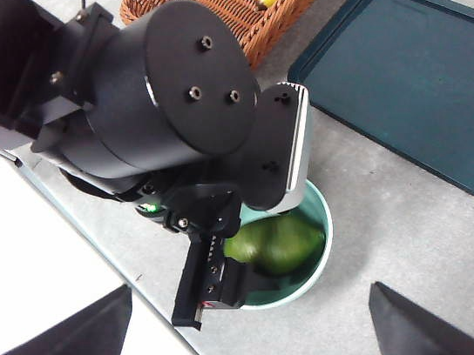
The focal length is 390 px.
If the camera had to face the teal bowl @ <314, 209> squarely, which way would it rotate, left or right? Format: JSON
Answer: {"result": "right"}
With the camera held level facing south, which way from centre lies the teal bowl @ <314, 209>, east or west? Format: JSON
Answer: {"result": "west"}
